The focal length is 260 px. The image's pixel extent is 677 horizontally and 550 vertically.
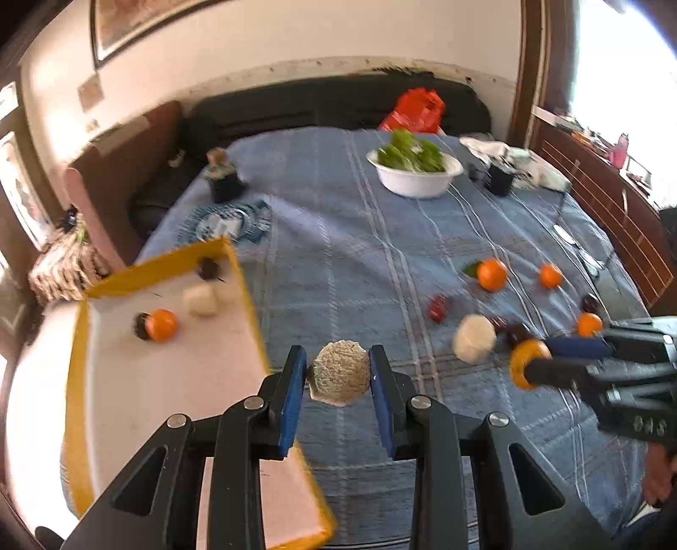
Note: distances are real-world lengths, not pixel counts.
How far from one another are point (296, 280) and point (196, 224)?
8.67 inches

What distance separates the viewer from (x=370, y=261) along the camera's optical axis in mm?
300

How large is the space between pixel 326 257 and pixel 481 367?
0.212 meters

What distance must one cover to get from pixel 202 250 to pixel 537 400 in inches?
15.94

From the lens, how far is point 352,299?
27.0 centimetres

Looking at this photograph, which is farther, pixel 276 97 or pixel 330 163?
pixel 276 97

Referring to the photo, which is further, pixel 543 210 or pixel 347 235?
pixel 543 210

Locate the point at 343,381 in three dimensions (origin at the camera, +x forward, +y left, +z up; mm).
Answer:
(106, -3, -42)

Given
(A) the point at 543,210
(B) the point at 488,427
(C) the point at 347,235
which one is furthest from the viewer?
(A) the point at 543,210

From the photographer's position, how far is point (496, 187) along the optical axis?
39.8 cm

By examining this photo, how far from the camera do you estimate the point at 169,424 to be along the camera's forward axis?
61mm

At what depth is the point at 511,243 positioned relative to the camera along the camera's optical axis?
31.2 centimetres

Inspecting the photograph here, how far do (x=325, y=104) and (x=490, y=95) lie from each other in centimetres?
108.1

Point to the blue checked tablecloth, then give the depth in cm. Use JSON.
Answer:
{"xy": [339, 262], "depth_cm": 30.4}

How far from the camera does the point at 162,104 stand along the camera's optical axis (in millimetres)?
1116

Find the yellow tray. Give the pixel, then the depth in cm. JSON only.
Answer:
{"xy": [220, 353], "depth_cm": 22.8}

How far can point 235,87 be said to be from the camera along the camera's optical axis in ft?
4.059

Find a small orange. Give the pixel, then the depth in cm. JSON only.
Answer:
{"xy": [163, 325], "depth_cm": 22.2}

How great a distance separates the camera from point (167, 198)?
104.4 cm

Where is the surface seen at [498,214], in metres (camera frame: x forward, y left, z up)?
(0.350, -0.259, 0.113)

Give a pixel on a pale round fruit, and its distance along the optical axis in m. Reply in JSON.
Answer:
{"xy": [201, 299], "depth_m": 0.242}
